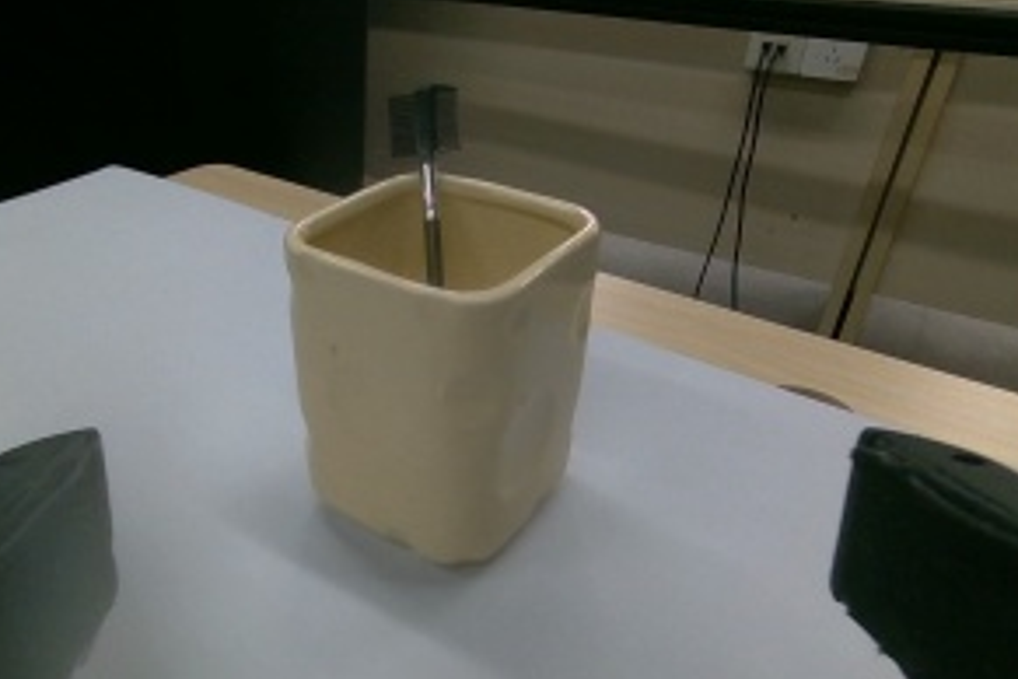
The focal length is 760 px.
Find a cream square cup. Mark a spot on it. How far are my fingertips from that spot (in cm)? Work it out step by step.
Where the fingertips would meet: at (464, 448), depth ≈ 11.2 cm
Cream square cup: at (439, 365), depth ≈ 21.1 cm
Ahead = object depth - fingertip depth = 21.1 - 11.2 = 9.9 cm
Right of the fingertips ≈ 0.1 cm
Down from the fingertips ≈ -1.7 cm
Straight-line distance = √(ahead² + right² + down²) = √(9.9² + 0.1² + (-1.7)²) = 10.0 cm
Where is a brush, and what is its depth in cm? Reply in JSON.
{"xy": [425, 110], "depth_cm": 26.9}
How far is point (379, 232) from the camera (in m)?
0.271
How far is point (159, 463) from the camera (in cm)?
31.4
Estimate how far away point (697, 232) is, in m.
1.438
